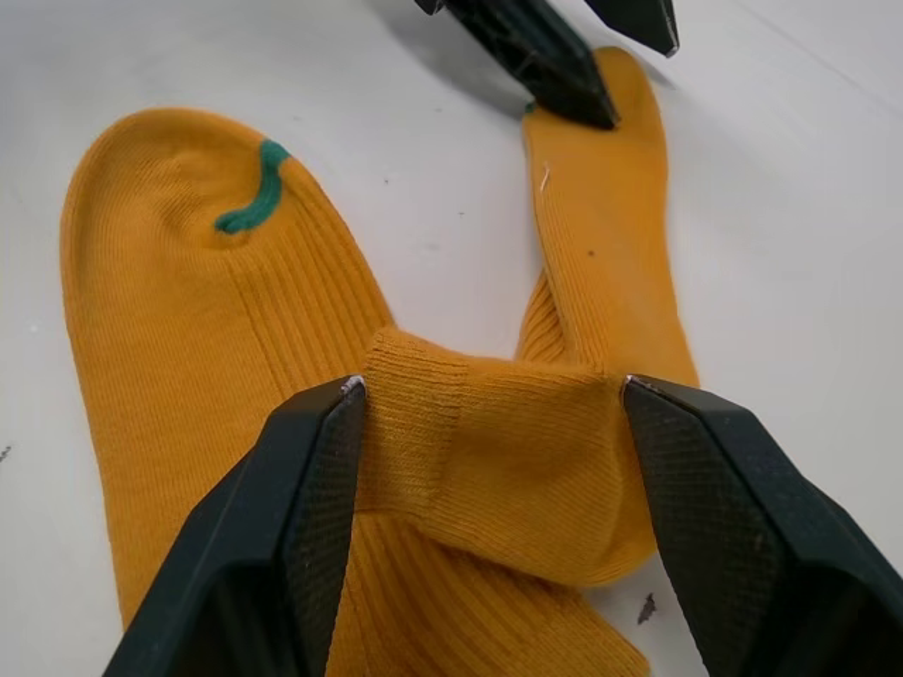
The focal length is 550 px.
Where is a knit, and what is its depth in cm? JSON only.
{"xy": [220, 292], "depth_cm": 15.0}
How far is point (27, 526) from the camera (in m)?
0.12
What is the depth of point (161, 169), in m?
0.17
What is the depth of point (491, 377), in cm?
9.7
